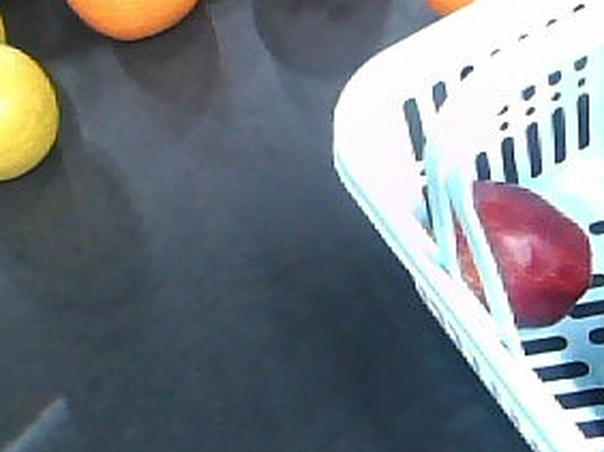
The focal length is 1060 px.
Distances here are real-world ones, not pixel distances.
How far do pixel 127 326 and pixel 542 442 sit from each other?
292 millimetres

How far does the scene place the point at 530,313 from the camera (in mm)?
513

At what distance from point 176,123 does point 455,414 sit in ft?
0.885

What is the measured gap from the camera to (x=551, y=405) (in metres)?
0.384

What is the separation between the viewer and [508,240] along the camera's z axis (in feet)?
1.635

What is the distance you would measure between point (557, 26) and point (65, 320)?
366 millimetres

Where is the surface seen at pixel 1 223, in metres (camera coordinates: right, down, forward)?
(-0.181, -0.002, 0.667)

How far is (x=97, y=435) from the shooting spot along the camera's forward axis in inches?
22.49

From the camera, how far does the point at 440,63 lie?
484 mm

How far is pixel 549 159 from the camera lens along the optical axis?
1.879ft

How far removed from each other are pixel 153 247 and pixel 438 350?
0.601 ft

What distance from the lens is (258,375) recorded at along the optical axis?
57.4 cm

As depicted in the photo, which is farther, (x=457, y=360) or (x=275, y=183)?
(x=275, y=183)

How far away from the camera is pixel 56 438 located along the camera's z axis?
11.5 cm

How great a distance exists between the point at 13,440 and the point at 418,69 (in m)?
0.393

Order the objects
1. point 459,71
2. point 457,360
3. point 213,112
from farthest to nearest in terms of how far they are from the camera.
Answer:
point 213,112
point 457,360
point 459,71

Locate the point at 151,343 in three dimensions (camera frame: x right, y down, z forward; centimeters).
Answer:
(-8.2, 6.5, 59.9)

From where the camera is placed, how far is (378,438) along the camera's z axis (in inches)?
21.29

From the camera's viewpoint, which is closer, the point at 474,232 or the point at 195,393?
the point at 474,232

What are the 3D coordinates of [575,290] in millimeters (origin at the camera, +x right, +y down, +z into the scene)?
(133, 32, 514)

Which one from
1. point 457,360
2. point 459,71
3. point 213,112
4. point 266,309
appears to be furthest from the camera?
point 213,112

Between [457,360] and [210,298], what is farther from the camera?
[210,298]

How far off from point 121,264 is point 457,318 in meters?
0.281
